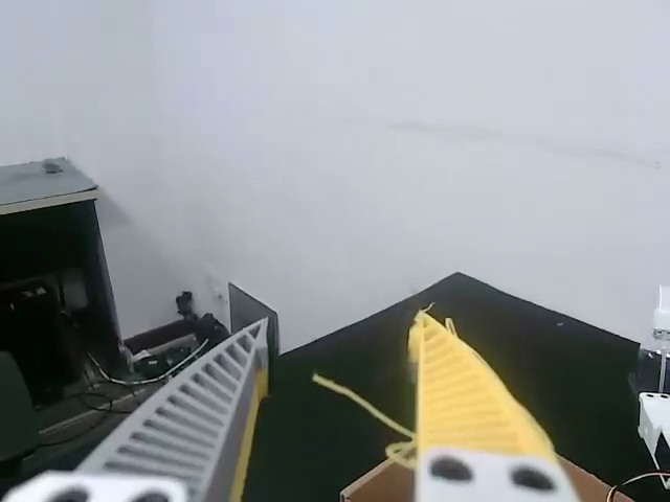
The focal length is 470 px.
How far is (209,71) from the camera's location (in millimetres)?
1172

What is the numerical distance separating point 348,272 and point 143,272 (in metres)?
0.967

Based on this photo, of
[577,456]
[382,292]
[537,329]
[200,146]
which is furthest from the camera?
[200,146]

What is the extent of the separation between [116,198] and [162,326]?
1.648 ft

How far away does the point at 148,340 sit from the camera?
176.7 cm

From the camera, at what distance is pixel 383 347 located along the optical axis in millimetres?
655

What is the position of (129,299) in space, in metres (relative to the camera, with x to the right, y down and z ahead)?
(-0.688, 0.189, 1.710)

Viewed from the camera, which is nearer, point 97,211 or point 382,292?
point 382,292

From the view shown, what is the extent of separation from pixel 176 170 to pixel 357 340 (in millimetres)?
1031

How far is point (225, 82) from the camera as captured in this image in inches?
44.47

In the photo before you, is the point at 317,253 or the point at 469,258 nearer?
the point at 469,258

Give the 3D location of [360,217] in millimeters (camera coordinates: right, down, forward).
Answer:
(76, -58, 916)

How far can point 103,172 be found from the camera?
1.545 metres

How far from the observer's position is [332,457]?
18.47 inches

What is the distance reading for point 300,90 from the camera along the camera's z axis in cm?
93.5

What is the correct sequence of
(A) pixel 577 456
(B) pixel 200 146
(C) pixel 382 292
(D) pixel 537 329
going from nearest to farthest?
1. (A) pixel 577 456
2. (D) pixel 537 329
3. (C) pixel 382 292
4. (B) pixel 200 146

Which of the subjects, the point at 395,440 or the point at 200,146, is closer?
the point at 395,440

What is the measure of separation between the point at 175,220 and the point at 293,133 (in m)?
0.791

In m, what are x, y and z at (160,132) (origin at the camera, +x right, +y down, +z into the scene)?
(-0.501, -0.358, 1.489)

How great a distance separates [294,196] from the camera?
3.478ft

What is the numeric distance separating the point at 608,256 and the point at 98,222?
58.24 inches

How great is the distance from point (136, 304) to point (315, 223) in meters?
0.986

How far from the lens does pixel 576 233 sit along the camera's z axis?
0.617 meters
